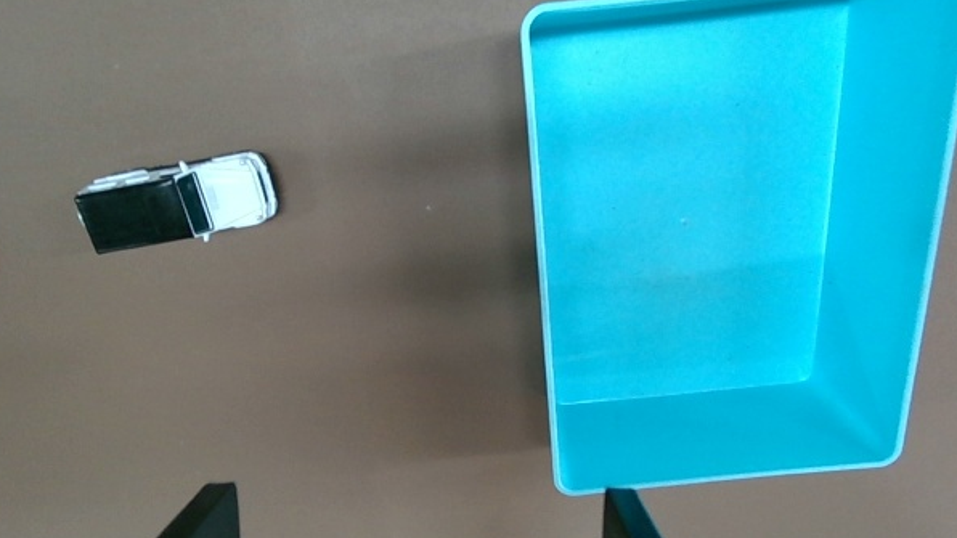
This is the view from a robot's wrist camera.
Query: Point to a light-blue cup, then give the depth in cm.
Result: no light-blue cup in this image
